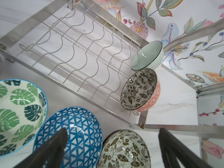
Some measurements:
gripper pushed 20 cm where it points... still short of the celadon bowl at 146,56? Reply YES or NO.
YES
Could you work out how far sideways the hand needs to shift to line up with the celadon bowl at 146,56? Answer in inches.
5.0 in right
